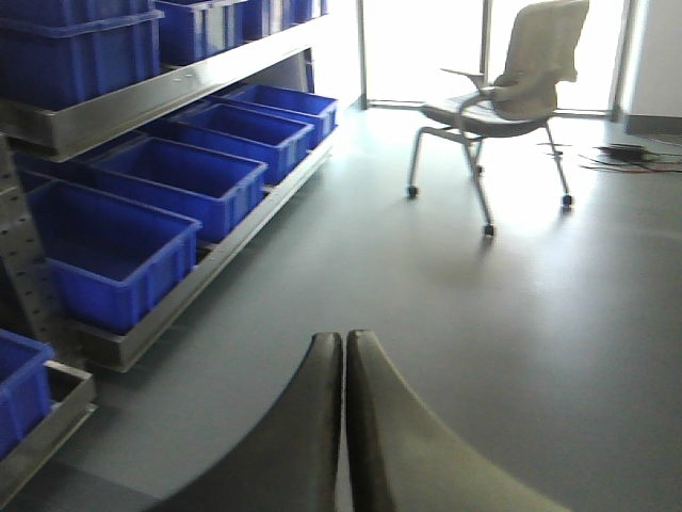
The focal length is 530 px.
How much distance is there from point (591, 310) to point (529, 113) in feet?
2.71

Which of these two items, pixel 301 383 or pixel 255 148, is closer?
pixel 301 383

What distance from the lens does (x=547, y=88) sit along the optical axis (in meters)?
2.07

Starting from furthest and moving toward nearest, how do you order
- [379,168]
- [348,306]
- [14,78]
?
[379,168] > [348,306] > [14,78]

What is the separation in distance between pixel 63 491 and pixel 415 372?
0.90m

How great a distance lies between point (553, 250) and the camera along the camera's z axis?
6.751 feet

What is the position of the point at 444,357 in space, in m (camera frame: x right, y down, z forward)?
(0.298, 0.345, 1.536)

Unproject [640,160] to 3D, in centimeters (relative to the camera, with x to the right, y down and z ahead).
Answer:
(157.9, -41.5, 282.3)

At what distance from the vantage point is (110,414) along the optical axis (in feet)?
4.56

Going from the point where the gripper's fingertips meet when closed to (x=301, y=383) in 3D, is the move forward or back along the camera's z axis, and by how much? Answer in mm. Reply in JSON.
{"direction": "back", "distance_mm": 27}

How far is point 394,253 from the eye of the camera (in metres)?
2.09

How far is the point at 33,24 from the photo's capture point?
1002 mm

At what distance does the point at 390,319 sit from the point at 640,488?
797 millimetres

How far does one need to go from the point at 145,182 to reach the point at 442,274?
1.07m

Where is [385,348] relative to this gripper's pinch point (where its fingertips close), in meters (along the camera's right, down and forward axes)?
(0.130, 0.298, 1.466)

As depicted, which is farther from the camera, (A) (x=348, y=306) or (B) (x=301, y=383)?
(A) (x=348, y=306)

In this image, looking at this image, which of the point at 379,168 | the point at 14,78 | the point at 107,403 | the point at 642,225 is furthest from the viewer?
the point at 379,168

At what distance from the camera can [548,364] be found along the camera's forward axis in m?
1.50

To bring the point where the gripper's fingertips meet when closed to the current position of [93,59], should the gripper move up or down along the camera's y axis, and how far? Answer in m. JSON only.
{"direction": "up", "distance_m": 0.402}

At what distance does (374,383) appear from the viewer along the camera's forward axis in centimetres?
9.1

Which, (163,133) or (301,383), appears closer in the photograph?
(301,383)

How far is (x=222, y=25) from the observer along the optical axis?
158.3 centimetres

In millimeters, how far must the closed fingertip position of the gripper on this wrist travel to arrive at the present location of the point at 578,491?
1240

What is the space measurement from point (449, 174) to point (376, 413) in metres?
2.78

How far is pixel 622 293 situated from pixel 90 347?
1636 millimetres

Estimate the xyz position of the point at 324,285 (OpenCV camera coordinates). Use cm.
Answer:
(-6.3, 16.7, 189.9)

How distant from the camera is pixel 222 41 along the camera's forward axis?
160.6cm
